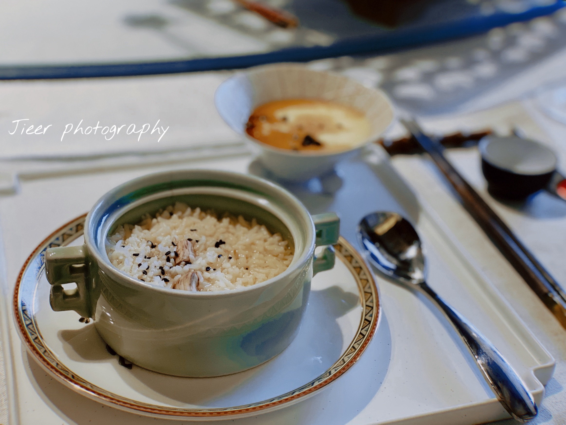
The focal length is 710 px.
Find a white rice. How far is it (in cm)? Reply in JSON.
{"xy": [198, 250], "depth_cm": 35.3}
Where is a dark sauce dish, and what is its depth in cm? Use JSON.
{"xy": [515, 166], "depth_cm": 55.3}
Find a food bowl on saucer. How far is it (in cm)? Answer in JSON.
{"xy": [192, 310], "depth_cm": 30.4}
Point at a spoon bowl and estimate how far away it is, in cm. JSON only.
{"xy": [393, 246], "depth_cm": 43.2}
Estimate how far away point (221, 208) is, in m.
0.380
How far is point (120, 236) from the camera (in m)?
0.353
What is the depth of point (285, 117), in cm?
54.4
